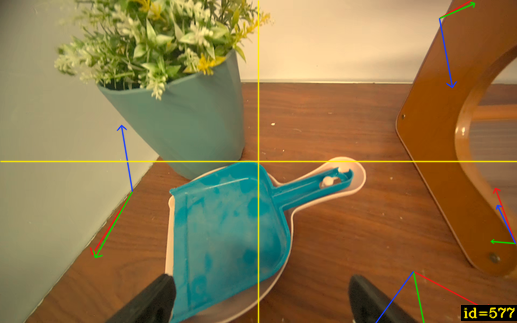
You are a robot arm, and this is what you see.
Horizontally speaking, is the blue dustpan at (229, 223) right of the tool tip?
no
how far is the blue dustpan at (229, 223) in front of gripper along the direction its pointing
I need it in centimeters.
7.8 cm
